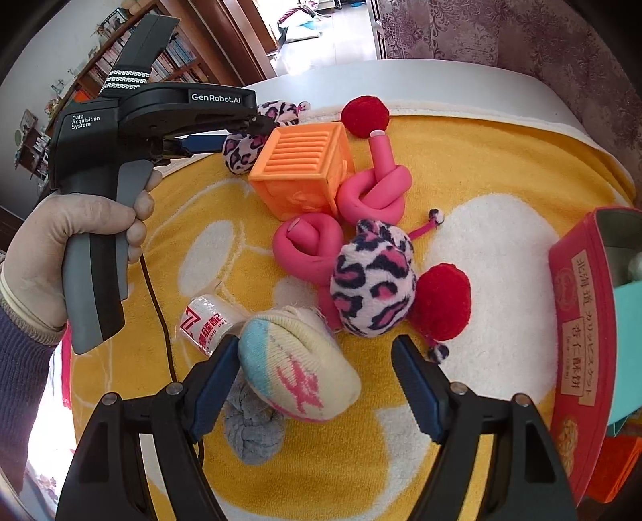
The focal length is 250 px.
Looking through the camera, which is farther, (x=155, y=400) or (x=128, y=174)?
(x=128, y=174)

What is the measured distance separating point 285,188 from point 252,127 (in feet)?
0.230

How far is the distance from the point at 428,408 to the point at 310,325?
6.4 cm

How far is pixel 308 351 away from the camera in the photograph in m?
0.103

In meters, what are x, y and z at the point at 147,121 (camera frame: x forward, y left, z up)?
(0.086, 0.087, 0.079)

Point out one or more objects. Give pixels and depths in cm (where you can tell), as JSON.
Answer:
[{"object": "teal box", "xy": [628, 349]}, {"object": "grey scrunchie", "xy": [253, 425], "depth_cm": 11.3}, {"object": "red box", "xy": [578, 321]}, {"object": "white roll", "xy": [209, 321], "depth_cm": 13.8}, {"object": "orange cube", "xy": [305, 168], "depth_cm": 13.7}, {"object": "rolled pastel sock", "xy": [297, 369], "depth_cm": 9.8}]

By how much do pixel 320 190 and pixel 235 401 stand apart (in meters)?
0.132

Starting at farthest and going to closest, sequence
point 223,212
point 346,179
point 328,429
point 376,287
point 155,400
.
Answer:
point 223,212 → point 346,179 → point 328,429 → point 376,287 → point 155,400

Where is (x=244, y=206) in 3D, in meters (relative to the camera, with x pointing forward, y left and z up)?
(0.208, 0.064, 0.060)

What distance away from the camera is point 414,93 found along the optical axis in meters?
0.210

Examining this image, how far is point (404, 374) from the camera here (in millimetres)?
96

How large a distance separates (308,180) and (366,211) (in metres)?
0.040

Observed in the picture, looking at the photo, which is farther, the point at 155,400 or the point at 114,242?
the point at 114,242

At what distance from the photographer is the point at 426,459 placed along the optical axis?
107mm

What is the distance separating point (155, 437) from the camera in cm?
4.8

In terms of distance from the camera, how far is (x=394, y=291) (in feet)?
0.334

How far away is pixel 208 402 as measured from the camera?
75 mm

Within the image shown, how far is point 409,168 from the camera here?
174 millimetres
